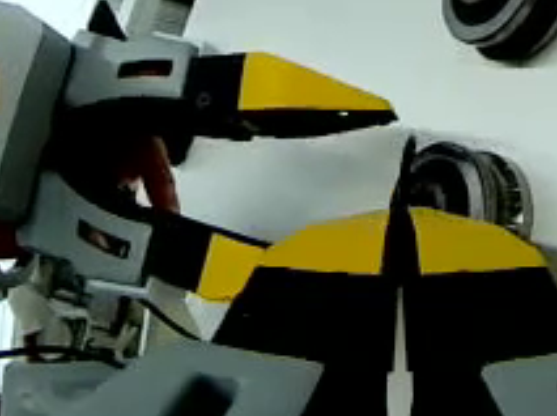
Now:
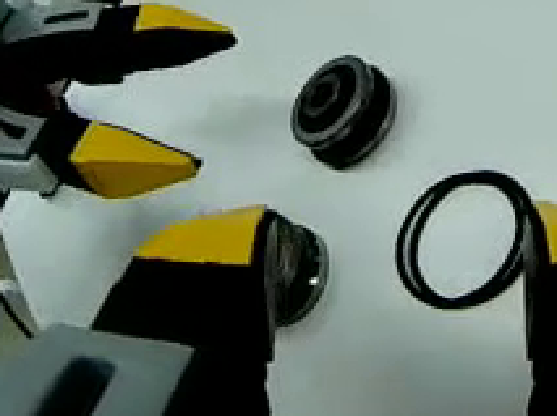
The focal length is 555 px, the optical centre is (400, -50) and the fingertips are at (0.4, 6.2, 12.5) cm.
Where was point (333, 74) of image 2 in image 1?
out of view
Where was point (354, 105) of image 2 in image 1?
out of view
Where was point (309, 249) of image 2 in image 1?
[503, 179]
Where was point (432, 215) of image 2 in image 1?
out of view
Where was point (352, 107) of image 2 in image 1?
out of view
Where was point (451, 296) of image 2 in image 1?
out of view
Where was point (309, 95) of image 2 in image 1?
out of view
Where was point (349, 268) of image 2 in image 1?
out of view
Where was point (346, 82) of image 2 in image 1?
out of view
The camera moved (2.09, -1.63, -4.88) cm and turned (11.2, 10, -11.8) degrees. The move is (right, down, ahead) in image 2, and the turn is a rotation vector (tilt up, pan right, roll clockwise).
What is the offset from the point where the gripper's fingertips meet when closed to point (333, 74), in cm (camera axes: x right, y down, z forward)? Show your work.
Same point in image 1: out of view, so can't triangulate
Estimated depth ≈ 21.5 cm
Right of the camera = (x - centre x) · depth / focal length = (333 - 400) · 21.5 / 555 = -2.6 cm
Down from the camera = (y - centre y) · depth / focal length = (74 - (-50)) · 21.5 / 555 = 4.8 cm
From the fingertips = (right, down, depth) - fingertips = (-2.6, 4.8, 21.5) - (0.4, 6.2, 12.5) = (-3.0, -1.4, 9.0) cm
Between the fingers? no
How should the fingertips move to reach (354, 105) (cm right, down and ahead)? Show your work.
Same point in image 1: out of view, so can't triangulate
Estimated depth ≈ 19.7 cm
Right of the camera ≈ -1.7 cm
Down from the camera ≈ 5.7 cm
From the fingertips = (right, down, depth) - fingertips = (-1.7, 5.7, 19.7) - (0.4, 6.2, 12.5) = (-2.1, -0.5, 7.2) cm
Between the fingers? no
